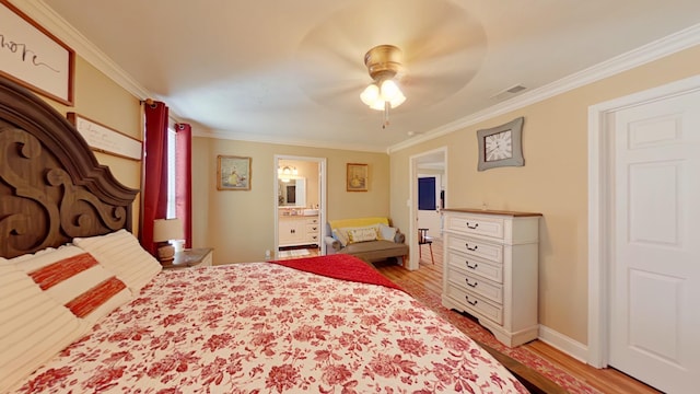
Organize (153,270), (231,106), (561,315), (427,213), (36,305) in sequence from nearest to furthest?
(36,305), (153,270), (561,315), (231,106), (427,213)

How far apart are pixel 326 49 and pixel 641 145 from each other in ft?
7.53

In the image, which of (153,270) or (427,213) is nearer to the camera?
(153,270)

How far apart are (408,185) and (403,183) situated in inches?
7.6

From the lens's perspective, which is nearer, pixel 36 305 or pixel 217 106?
pixel 36 305

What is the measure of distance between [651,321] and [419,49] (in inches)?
96.3

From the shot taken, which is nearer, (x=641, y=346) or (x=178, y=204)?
(x=641, y=346)

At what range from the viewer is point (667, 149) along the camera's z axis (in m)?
1.57

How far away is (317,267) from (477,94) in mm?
2168

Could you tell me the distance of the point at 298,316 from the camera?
113 centimetres

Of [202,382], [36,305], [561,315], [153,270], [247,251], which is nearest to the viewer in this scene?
[202,382]

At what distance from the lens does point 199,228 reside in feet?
11.8

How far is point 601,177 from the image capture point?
182 centimetres

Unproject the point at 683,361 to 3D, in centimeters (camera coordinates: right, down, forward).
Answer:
(213, 105, 152)

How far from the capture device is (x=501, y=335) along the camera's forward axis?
2150mm

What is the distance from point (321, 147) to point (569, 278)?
12.1 feet

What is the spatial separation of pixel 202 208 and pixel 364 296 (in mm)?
3262

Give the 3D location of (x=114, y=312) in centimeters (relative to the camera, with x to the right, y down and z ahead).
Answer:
(-115, 56, 115)

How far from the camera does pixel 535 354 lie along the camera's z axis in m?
2.00

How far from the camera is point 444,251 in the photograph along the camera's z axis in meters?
2.83

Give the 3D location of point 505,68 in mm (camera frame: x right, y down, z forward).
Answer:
(1192, -983, 1815)

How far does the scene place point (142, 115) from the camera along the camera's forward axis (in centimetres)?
224

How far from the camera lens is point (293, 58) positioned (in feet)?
5.49
